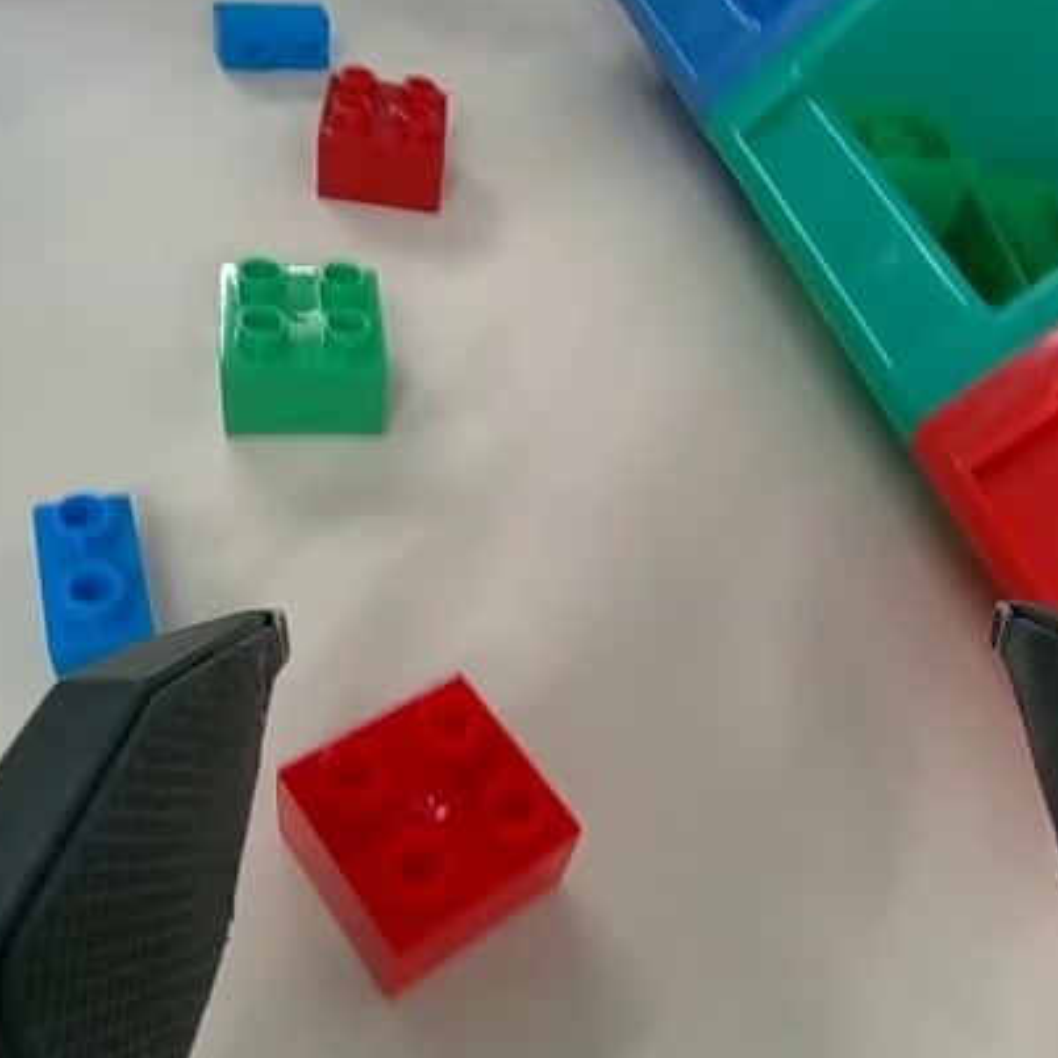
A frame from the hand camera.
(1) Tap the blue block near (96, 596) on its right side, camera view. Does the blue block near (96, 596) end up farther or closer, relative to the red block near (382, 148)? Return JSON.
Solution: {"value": "farther"}
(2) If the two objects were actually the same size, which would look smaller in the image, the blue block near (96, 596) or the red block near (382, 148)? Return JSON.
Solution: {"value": "the red block"}
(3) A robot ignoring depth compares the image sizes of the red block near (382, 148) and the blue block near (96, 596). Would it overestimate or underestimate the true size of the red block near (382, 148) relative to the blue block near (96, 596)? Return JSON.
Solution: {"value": "underestimate"}
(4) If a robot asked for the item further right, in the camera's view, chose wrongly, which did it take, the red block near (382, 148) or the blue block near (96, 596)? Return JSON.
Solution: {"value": "the blue block"}
